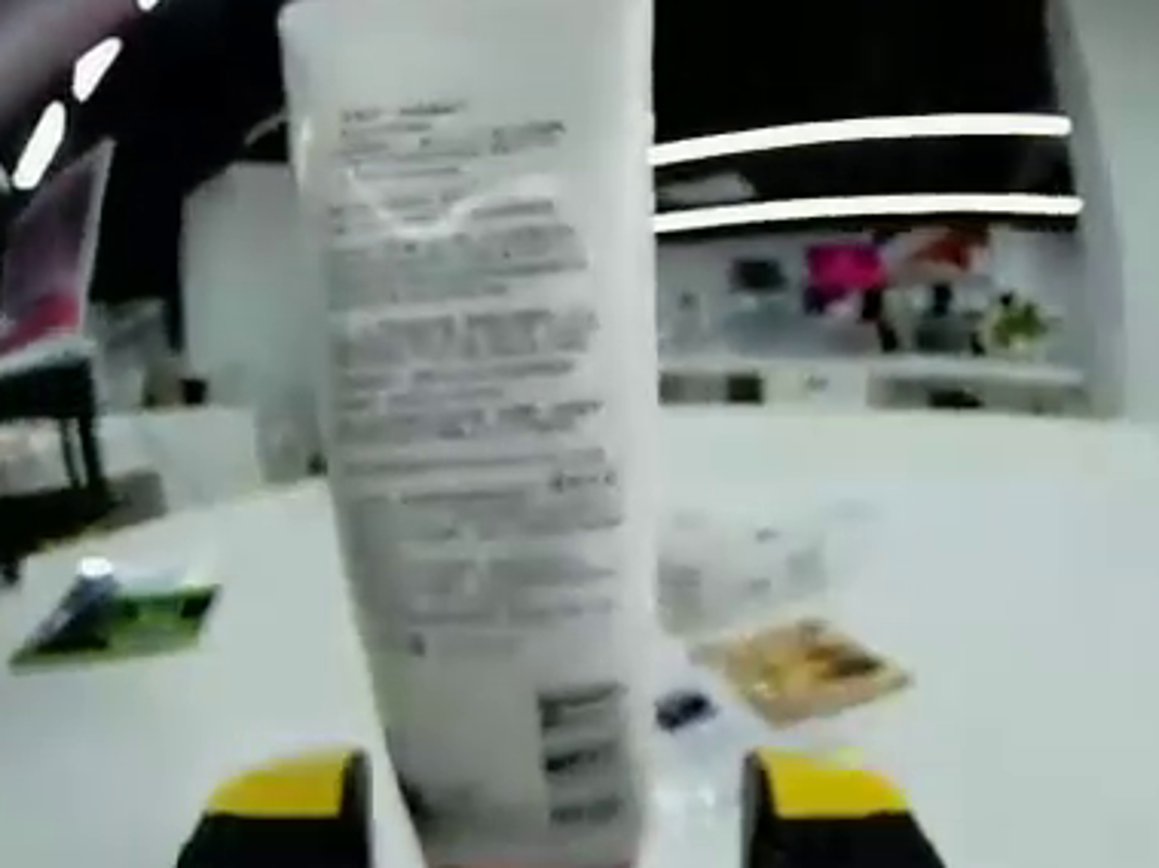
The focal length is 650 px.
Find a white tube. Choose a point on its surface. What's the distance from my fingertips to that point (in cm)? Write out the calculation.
Where the fingertips would meet: pixel (616, 740), depth ≈ 12.8 cm
White tube: pixel (469, 108), depth ≈ 7.4 cm
Ahead = object depth - fingertip depth = 7.4 - 12.8 = -5.4 cm
Right of the fingertips ≈ -2.3 cm
Down from the fingertips ≈ -10.3 cm
Distance = √(ahead² + right² + down²) = √((-5.4)² + (-2.3)² + (-10.3)²) = 11.9 cm
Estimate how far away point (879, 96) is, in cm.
344.8
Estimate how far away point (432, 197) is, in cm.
7.7
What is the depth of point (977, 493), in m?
0.452
